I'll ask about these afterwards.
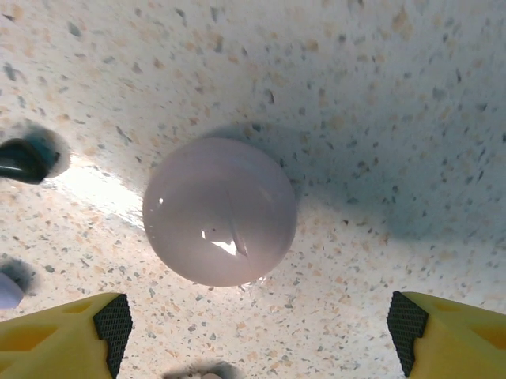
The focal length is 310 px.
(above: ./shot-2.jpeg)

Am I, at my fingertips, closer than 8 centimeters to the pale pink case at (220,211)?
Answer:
yes
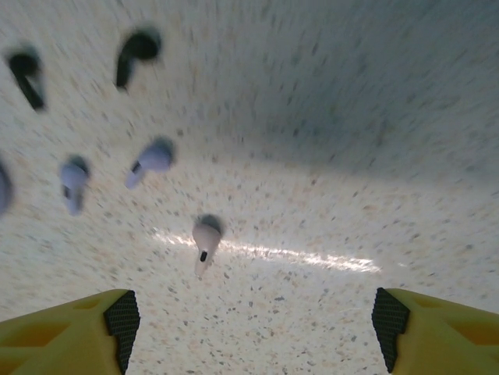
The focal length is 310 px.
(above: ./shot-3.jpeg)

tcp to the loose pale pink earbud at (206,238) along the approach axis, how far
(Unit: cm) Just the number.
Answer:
7.0
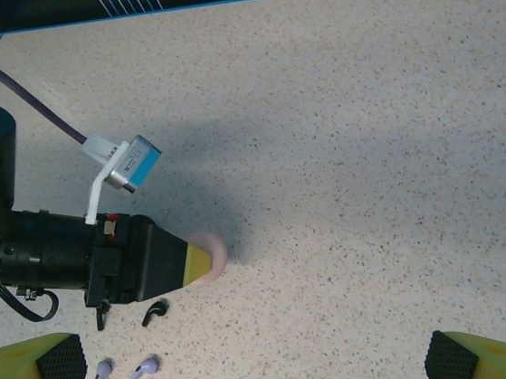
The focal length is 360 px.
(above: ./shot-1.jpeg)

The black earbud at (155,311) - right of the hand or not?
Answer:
no
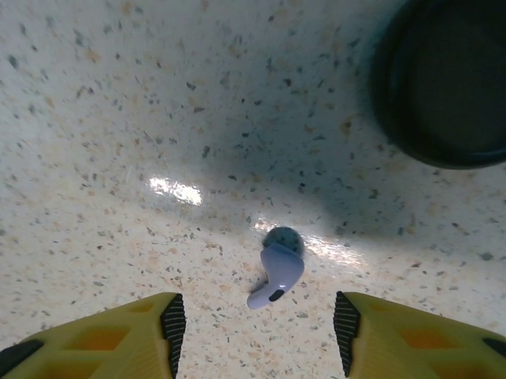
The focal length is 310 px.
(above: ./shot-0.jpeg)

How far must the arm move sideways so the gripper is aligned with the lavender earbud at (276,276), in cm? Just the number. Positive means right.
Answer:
0.7
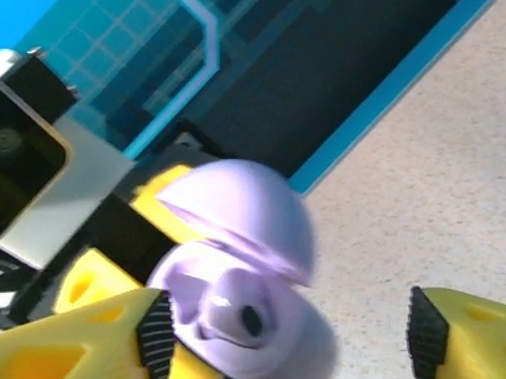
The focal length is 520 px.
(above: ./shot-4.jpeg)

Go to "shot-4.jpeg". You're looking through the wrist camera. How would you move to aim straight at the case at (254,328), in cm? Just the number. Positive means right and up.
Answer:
(-0.6, -0.4)
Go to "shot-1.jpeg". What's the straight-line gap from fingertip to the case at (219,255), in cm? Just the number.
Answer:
24.8
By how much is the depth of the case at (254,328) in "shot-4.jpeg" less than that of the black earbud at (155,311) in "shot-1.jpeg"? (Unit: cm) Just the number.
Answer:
27.7
